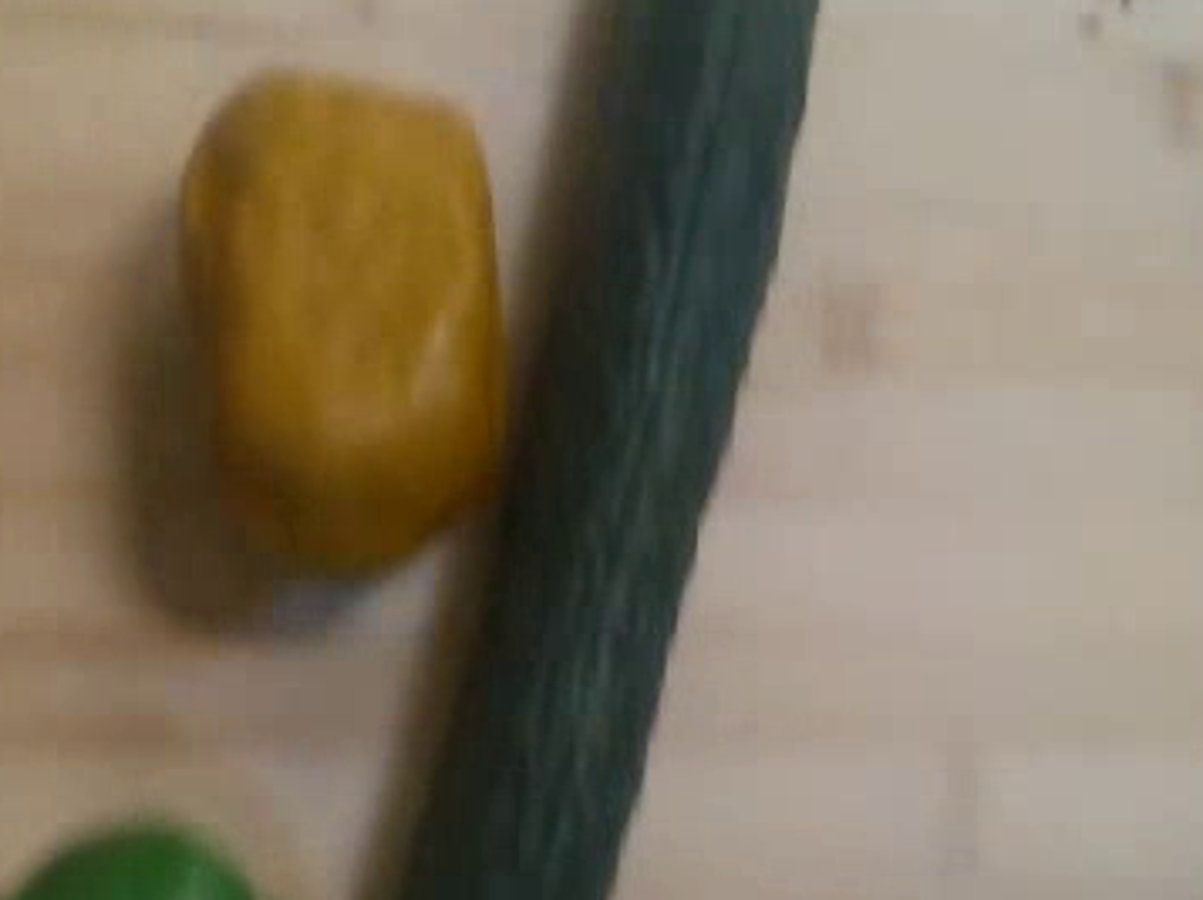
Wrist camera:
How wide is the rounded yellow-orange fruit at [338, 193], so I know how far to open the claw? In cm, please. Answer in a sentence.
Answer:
The true width of the rounded yellow-orange fruit at [338, 193] is 5.3 cm.
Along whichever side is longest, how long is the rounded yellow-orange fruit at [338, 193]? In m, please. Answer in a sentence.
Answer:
Taking its longest dimension, the rounded yellow-orange fruit at [338, 193] measures about 0.088 m.
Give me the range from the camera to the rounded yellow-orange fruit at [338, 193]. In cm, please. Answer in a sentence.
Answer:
The z-distance from the camera to the rounded yellow-orange fruit at [338, 193] is 35.5 cm.
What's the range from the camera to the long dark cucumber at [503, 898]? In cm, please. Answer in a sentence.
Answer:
The distance from the camera to the long dark cucumber at [503, 898] is 35.1 cm.
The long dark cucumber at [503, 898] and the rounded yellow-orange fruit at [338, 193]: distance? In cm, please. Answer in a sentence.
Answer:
Measured point to point, the long dark cucumber at [503, 898] and the rounded yellow-orange fruit at [338, 193] are 12.6 cm apart.
